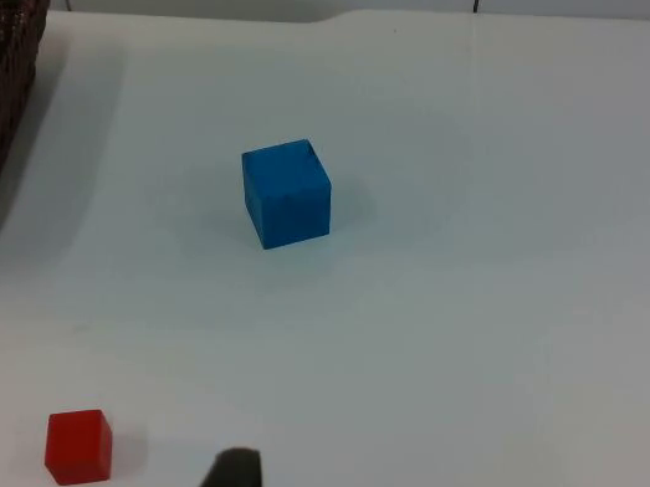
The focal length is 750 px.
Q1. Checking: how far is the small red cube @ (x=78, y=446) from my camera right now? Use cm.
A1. ~40.0 centimetres

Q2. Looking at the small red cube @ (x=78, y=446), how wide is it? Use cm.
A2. ~3.6 centimetres

